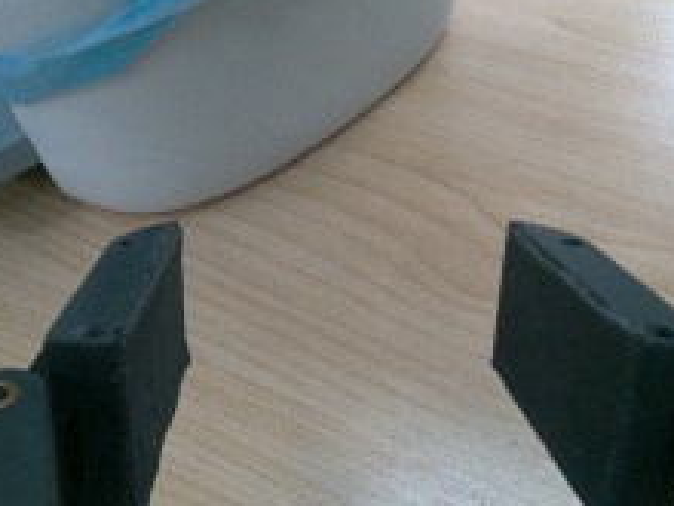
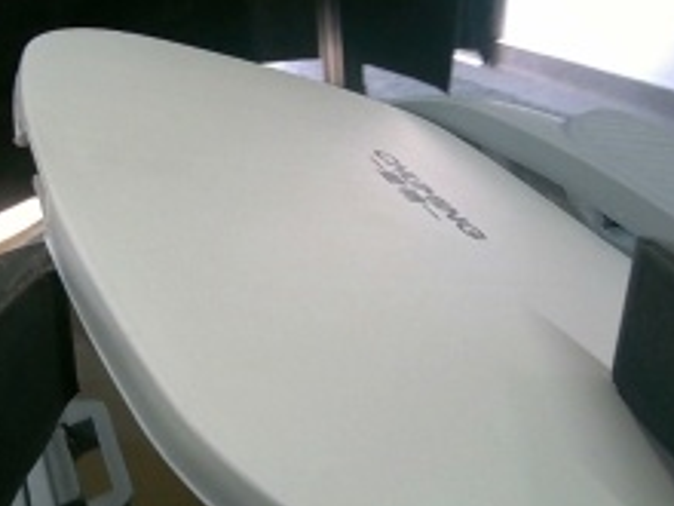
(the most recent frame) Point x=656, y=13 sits 160.0 centimetres from the camera.
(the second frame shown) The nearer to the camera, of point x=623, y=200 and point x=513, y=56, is point x=623, y=200.
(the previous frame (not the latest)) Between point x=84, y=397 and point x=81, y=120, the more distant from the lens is point x=81, y=120.
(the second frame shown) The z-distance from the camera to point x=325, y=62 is 165.3 centimetres.
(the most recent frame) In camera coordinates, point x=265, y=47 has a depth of 158.2 centimetres.
